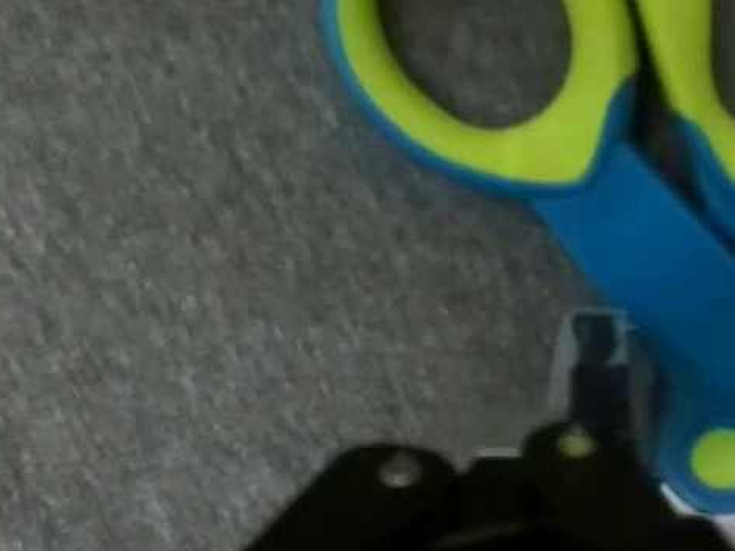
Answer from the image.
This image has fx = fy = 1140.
Operator: For the log: distance between the scissors located at column 670, row 269 and the surface at column 262, row 120?
Robot: 0.066m
Operator: Is the gap between the camera and the surface at column 262, row 120 smaller than 0.11m? (yes/no)
Robot: No
Operator: How far is the surface at column 542, row 50 away from the surface at column 241, row 256?
Robot: 0.057m
